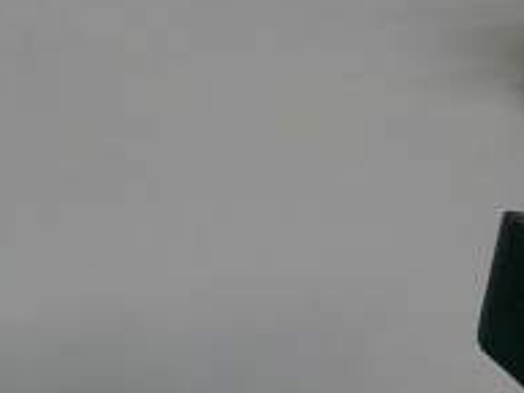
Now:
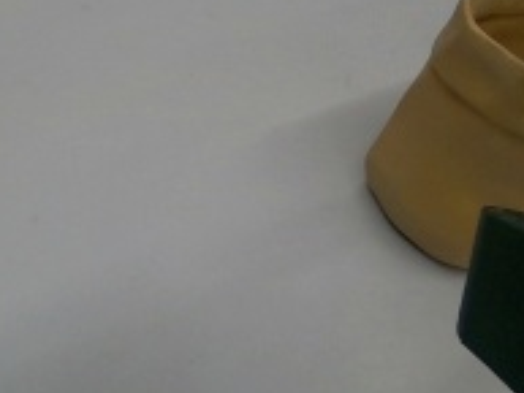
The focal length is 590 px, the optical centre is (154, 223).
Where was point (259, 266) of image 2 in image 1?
[408, 320]
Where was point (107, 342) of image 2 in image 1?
[270, 371]
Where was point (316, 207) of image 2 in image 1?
[459, 272]
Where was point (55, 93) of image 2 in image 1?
[210, 127]
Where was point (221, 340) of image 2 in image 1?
[377, 385]
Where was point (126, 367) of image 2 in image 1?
out of view
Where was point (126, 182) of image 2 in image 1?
[280, 221]
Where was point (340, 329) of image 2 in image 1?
[489, 392]
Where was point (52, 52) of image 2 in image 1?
[205, 88]
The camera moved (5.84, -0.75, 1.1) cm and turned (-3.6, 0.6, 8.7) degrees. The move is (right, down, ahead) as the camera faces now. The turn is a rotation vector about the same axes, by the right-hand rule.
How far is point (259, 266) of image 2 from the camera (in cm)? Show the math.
Same point in image 1: (408, 320)
Lens distortion: small
Without the rotation = (408, 320) rotated by (3.6, -0.6, -8.7) degrees = (408, 244)
Parallax in x = 408 - 259 = 149 px
Pixels from centre = 408 - 154 = 254 px
Depth = (focal length × move right - pixels from centre × move ahead) / parallax = (590 × 5.84 - 254 × 1.1) / 149 = (3445.6 - 279.4) / 149 = 3166.2 / 149 = 21.2 cm
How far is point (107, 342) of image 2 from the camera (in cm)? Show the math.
Same point in image 1: (270, 371)
Lens distortion: small
Without the rotation = (270, 371) rotated by (3.6, -0.6, -8.7) degrees = (280, 314)
Parallax in x = 280 - 107 = 173 px
Pixels from centre = 280 - 154 = 126 px
Depth = (focal length × move right - pixels from centre × move ahead) / parallax = (590 × 5.84 - 126 × 1.1) / 173 = (3445.6 - 138.6) / 173 = 3307 / 173 = 19.1 cm
